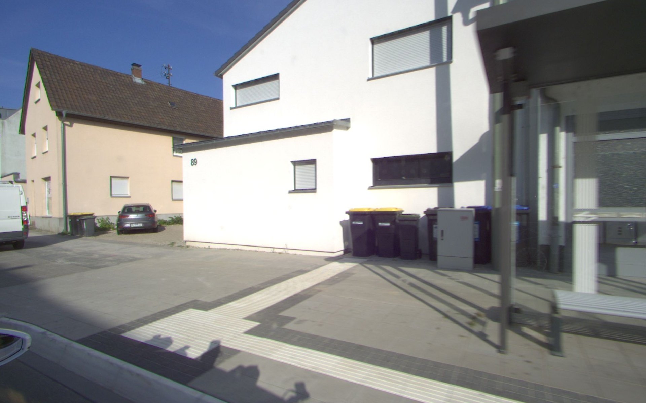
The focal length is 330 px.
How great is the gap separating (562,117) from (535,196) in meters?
1.63

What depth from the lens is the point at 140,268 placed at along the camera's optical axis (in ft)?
24.4

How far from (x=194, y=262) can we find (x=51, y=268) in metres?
3.50

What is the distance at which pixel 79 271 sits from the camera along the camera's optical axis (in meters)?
7.46

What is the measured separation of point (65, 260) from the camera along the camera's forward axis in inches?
354

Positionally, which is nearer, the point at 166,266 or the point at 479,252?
the point at 479,252

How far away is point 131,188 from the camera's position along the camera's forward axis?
1961 cm

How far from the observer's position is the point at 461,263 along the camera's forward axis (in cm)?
587

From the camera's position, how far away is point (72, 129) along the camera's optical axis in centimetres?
1736

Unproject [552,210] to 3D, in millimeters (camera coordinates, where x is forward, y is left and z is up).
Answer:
(5462, -3791, -43)

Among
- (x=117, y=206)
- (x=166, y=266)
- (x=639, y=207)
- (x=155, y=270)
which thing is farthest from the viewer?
(x=117, y=206)

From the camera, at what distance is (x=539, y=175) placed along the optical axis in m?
6.35

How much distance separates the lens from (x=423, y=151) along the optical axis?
746cm

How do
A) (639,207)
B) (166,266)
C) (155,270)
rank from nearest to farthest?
1. (639,207)
2. (155,270)
3. (166,266)

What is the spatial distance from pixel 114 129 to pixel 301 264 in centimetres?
1745

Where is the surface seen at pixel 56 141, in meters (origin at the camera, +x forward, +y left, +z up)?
(17.31, 14.02, 3.35)

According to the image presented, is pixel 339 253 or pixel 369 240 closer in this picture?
pixel 369 240

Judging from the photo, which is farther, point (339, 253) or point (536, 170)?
point (339, 253)

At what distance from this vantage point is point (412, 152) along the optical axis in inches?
299

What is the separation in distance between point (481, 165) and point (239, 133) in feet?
23.1

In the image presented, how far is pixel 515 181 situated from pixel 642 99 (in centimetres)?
354

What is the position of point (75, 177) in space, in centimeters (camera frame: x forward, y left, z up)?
(1746, 1310, 155)

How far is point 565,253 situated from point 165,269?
24.5 feet
